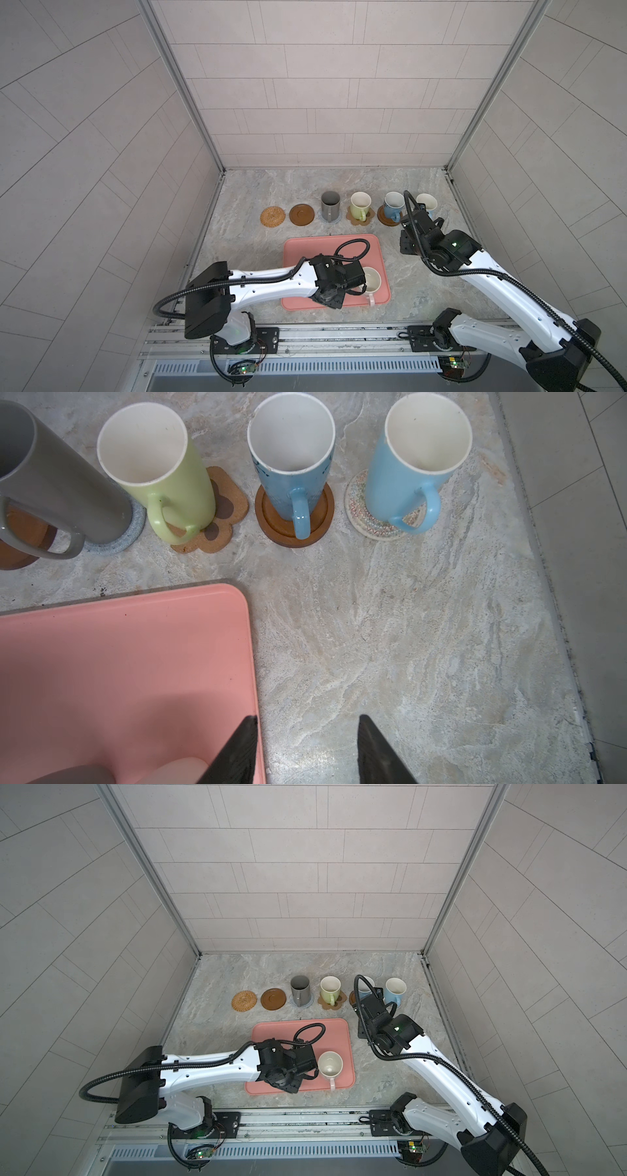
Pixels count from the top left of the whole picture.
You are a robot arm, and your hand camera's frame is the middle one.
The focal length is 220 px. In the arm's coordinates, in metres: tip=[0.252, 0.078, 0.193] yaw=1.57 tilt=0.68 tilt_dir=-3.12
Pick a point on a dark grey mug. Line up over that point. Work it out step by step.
Dark grey mug: at (51, 477)
Going straight down, the gripper lands at: (302, 680)
Gap right in the picture ≈ -0.239 m
Gap up in the picture ≈ 0.188 m
Picture right, in the arm's axes = (cos(yaw), sin(yaw)) = (cos(1.57), sin(1.57)) = (0.001, 1.000)
Picture up, in the arm's axes = (-sin(yaw), cos(yaw)) = (-1.000, 0.001)
Move = gap right * picture right + gap up * picture up = -0.239 * (0.001, 1.000) + 0.188 * (-1.000, 0.001) = (-0.188, -0.239) m
Target = tip + move = (0.252, 0.078) + (-0.188, -0.239) = (0.064, -0.161) m
Distance to move = sqrt((-0.188)^2 + (-0.239)^2) = 0.304 m
Lined up already (within 0.02 m)? 0.304 >= 0.02, so no
